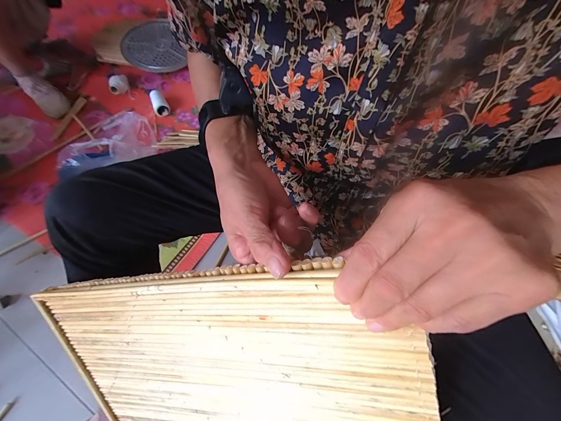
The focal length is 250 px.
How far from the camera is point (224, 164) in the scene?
0.769ft

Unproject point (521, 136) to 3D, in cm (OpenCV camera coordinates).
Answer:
(16.8, -5.2, 17.3)

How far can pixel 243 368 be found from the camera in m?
0.269

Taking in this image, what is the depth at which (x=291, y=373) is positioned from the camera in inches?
9.84

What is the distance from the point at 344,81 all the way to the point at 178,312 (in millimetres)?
270

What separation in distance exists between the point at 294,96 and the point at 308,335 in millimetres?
210

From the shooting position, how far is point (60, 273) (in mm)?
655

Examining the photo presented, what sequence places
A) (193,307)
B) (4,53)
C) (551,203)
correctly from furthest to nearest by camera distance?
(4,53)
(193,307)
(551,203)

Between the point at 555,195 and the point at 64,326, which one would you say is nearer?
the point at 555,195

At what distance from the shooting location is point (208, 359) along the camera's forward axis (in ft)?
0.931

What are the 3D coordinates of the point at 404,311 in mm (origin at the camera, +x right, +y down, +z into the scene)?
(72, 59, 144)

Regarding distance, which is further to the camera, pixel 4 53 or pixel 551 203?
pixel 4 53

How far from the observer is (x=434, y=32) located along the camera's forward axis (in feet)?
0.484

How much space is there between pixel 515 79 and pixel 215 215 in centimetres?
38.0

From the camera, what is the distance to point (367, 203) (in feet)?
0.967

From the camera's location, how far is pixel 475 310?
12.5 centimetres

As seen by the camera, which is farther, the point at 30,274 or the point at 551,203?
the point at 30,274

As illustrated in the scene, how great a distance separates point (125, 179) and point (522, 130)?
399 mm

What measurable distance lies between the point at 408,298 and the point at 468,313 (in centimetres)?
2.7

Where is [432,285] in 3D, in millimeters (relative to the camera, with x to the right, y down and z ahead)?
(80, 40, 131)

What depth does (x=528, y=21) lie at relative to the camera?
131mm

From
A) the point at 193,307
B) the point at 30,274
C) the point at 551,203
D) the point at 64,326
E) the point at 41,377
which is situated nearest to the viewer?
the point at 551,203

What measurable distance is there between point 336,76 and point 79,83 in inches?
50.70
